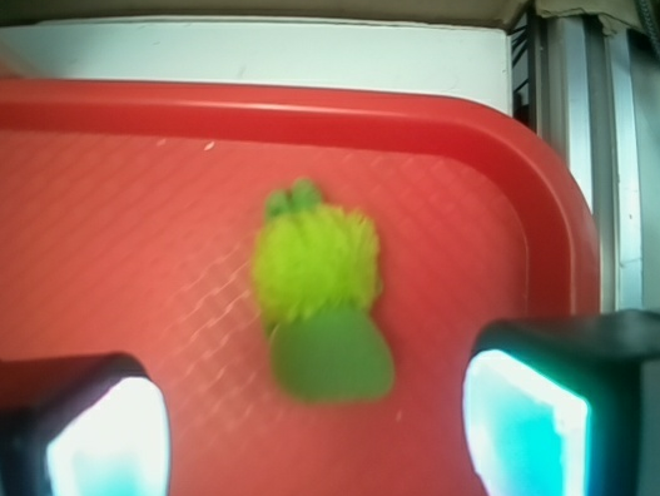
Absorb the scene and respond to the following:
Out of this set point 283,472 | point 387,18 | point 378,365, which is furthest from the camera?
point 387,18

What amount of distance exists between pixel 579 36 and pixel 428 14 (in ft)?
0.202

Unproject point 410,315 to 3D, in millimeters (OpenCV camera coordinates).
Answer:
(29, 24, 151)

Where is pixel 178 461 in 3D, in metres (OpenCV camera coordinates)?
(-0.054, 0.077, 0.145)

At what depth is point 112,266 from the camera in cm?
15.7

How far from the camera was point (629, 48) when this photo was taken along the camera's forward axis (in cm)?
15.9

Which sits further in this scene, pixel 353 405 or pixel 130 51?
pixel 130 51

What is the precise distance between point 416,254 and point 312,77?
0.086 metres

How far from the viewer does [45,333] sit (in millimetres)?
154

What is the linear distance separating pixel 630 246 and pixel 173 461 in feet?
0.595

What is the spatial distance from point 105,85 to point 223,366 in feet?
0.378

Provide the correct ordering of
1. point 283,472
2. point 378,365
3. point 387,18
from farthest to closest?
point 387,18
point 283,472
point 378,365

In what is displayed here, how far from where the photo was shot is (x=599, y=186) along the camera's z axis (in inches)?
5.84

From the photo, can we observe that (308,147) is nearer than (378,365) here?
No

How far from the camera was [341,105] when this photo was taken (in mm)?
146

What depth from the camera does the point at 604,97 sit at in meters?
0.154

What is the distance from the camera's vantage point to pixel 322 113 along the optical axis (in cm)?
14.7

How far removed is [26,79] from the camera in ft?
0.497

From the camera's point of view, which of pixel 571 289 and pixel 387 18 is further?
pixel 387 18

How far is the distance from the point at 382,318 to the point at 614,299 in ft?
0.268

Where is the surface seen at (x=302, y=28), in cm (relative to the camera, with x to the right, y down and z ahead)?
(-1.2, -9.6, 17.5)

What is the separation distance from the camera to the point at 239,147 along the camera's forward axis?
6.38 inches

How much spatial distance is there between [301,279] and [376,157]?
63mm
